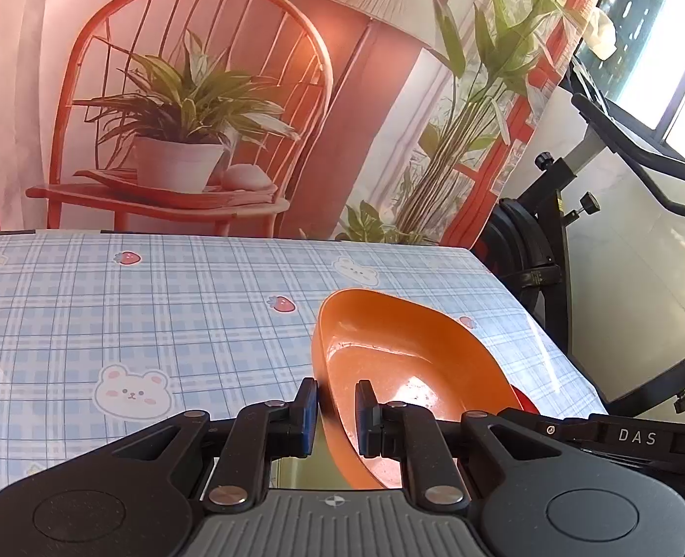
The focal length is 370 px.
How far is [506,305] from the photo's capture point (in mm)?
564

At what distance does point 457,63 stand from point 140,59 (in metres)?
0.485

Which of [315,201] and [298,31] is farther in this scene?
[315,201]

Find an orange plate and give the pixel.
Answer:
(406, 356)

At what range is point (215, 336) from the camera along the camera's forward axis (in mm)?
309

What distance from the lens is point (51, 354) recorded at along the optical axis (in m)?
0.221

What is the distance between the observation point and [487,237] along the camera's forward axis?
0.929 m

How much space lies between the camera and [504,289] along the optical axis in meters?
0.615

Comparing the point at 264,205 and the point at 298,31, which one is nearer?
the point at 298,31

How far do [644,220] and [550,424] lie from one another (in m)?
0.992

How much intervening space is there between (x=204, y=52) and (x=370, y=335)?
1.334 feet

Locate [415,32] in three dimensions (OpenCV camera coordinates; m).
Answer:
(0.111, -0.374, 0.458)

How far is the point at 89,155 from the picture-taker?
402 mm

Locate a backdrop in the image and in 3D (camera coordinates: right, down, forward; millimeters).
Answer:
[186, 106], at (-206, -231, 419)

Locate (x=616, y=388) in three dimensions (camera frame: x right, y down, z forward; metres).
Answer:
(0.808, 0.310, 0.820)

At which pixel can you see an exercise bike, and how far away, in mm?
(564, 223), 759 mm

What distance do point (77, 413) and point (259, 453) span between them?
22.3cm

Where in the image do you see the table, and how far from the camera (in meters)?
[147,321], 0.291 meters

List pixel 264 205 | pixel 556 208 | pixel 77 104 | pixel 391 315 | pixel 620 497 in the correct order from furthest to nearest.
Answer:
pixel 556 208 → pixel 264 205 → pixel 77 104 → pixel 391 315 → pixel 620 497

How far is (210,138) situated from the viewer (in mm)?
468

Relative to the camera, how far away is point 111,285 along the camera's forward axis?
30.1 cm
